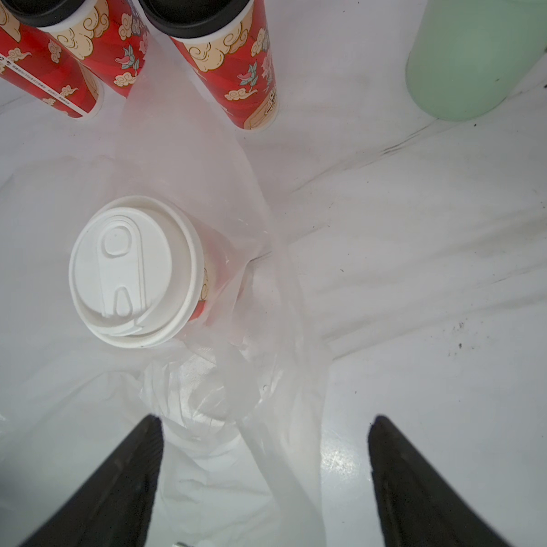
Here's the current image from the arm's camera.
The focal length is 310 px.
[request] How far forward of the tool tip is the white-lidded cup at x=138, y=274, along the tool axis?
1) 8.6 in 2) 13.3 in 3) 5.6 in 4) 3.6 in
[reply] 4
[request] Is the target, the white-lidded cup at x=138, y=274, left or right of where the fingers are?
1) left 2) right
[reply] 1
